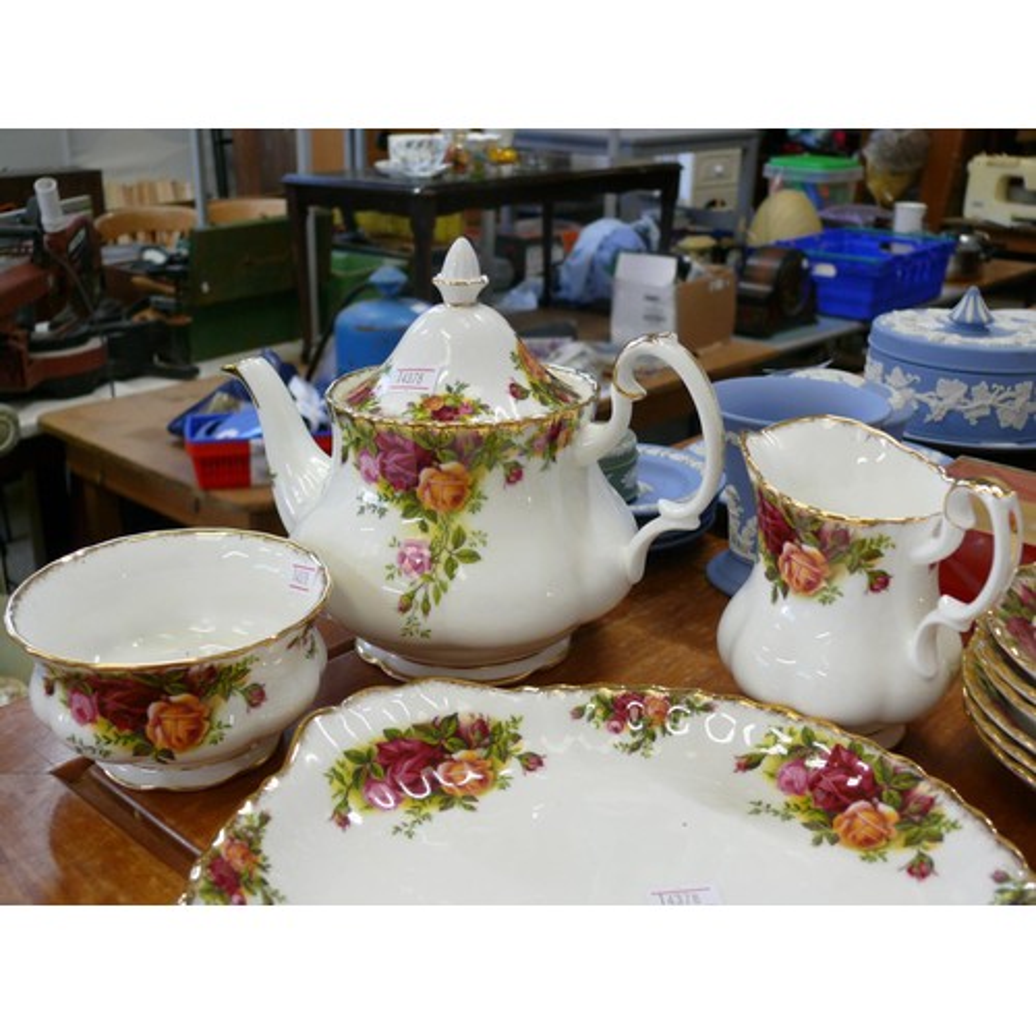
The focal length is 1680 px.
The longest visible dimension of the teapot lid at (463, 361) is 12.7cm.
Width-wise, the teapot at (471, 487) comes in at 21.6cm.
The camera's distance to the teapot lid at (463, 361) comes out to 82.2cm.
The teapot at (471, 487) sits 81.2cm from the camera.
